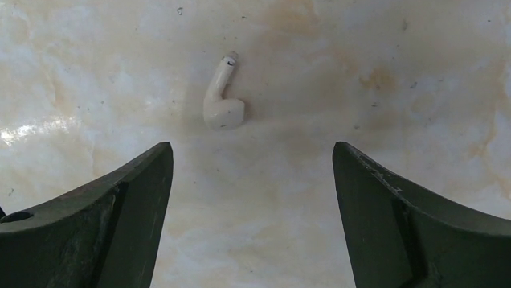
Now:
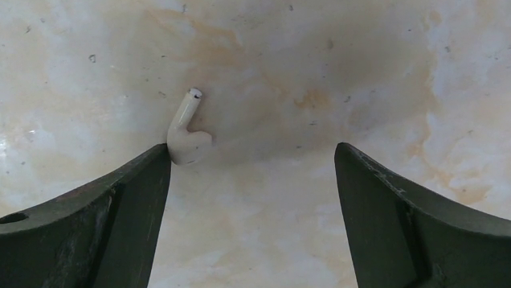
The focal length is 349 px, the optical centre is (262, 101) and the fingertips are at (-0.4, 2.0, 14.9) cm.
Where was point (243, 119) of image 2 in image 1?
[307, 90]
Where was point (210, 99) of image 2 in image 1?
[278, 65]
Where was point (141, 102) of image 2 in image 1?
[215, 59]
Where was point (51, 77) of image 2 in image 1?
[141, 24]
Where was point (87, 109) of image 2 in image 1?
[166, 59]
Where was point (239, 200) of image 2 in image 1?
[290, 173]
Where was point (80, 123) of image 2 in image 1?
[158, 71]
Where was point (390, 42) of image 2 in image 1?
[467, 31]
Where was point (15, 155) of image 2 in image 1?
[97, 93]
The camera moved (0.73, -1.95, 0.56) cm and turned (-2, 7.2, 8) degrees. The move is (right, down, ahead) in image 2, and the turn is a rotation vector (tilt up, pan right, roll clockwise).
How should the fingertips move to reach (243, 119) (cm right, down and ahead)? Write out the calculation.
Match in image 1: (307, 90)
Lens distortion: small
Corrected for the turn = (307, 90) rotated by (2, -7.2, -8) degrees = (260, 75)
Shift in y = 75 - 119 = -44 px
Pixels from centre = 75 - 101 = -26 px
Depth = (focal length * move down - pixels from centre * move ahead) / shift = (349 * (-1.95) - (-26) * 0.56) / (-44) = (-680.55 - (-14.56)) / (-44) = -665.99 / (-44) = 15.1 cm
Right of the camera = (x - centre x) * depth / focal length = (243 - 262) * 15.1 / 349 = -0.8 cm
Down from the camera = (y - centre y) * depth / focal length = (119 - 101) * 15.1 / 349 = 0.8 cm
From the fingertips = (right, down, depth) - fingertips = (-0.8, 0.8, 15.1) - (-0.4, 2.0, 14.9) = (-0.4, -1.2, 0.2) cm
If I closed now, would that point be between the fingertips? maybe
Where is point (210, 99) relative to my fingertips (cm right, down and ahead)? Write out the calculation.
Match in image 1: (278, 65)
Lens distortion: small
Corrected for the turn = (278, 65) rotated by (2, -7.2, -8) degrees = (228, 54)
Shift in y = 54 - 99 = -45 px
Pixels from centre = 54 - 101 = -47 px
Depth = (focal length * move down - pixels from centre * move ahead) / shift = (349 * (-1.95) - (-47) * 0.56) / (-45) = (-680.55 - (-26.32)) / (-45) = -654.23 / (-45) = 14.5 cm
Right of the camera = (x - centre x) * depth / focal length = (210 - 262) * 14.5 / 349 = -2.2 cm
Down from the camera = (y - centre y) * depth / focal length = (99 - 101) * 14.5 / 349 = -0.1 cm
From the fingertips = (right, down, depth) - fingertips = (-2.2, -0.1, 14.5) - (-0.4, 2.0, 14.9) = (-1.8, -2.1, -0.4) cm
If I closed now, would that point be between the fingertips? maybe
